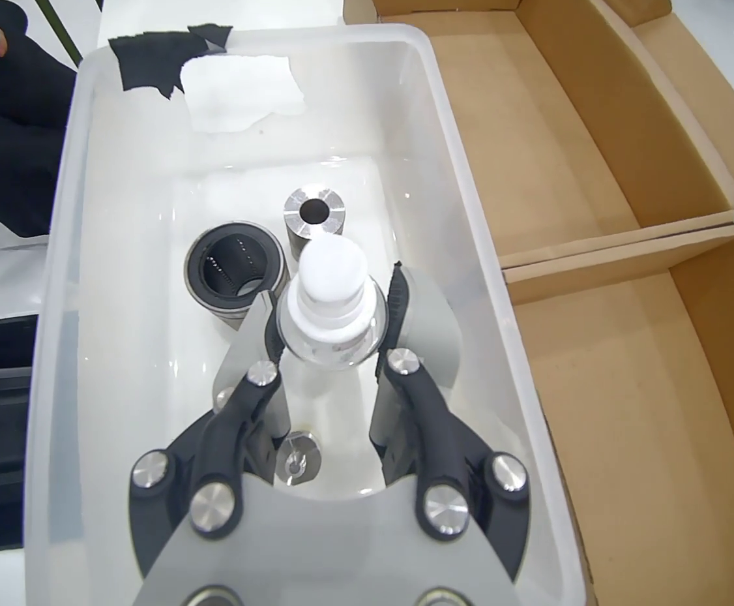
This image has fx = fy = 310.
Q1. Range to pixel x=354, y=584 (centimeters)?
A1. 5 centimeters

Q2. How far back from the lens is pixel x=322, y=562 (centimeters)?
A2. 5 centimeters

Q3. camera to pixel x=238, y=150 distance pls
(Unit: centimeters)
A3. 23 centimeters

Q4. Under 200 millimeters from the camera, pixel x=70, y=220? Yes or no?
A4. Yes

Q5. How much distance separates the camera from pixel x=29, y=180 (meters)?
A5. 0.35 meters

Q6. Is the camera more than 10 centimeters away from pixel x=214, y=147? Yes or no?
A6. Yes

